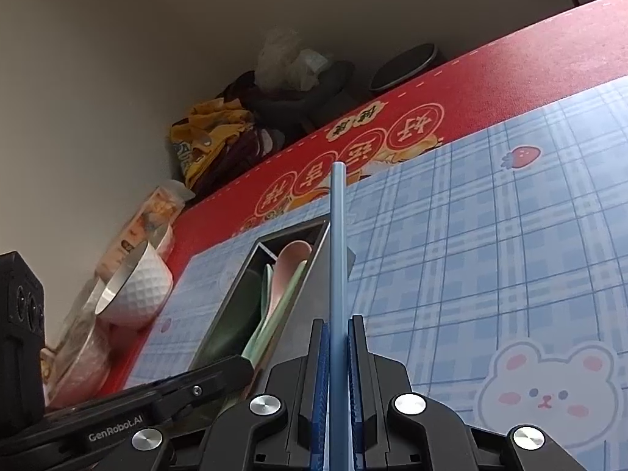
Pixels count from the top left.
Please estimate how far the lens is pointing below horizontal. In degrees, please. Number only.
27
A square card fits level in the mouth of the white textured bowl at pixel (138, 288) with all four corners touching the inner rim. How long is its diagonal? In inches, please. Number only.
5.6
